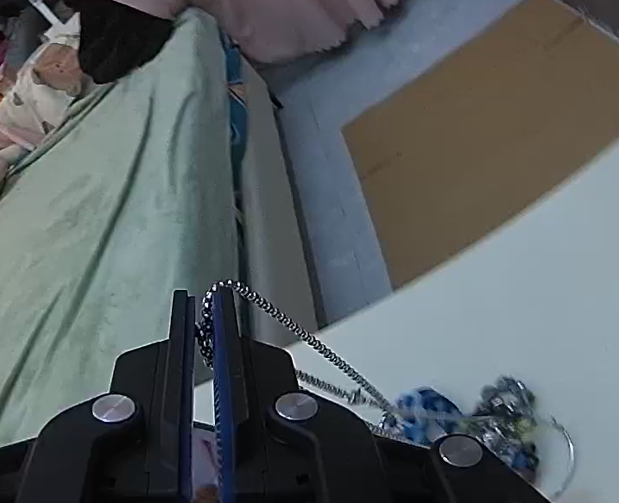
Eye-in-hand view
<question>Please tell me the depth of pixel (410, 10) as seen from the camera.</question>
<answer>157.8 centimeters</answer>
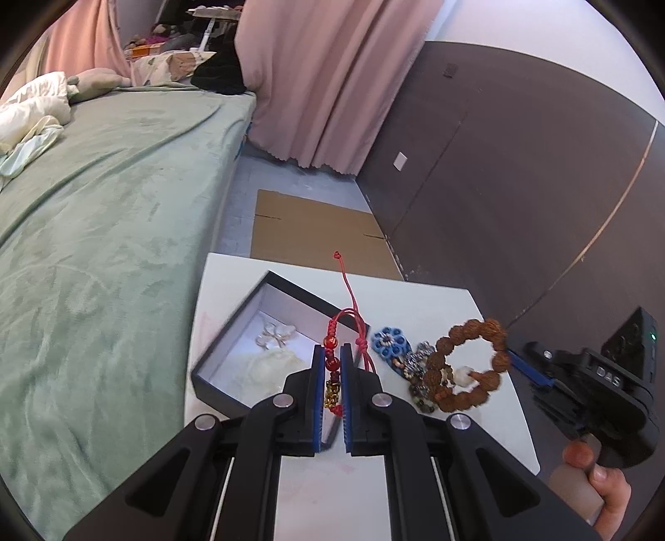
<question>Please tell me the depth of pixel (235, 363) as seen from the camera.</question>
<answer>21.4 centimeters</answer>
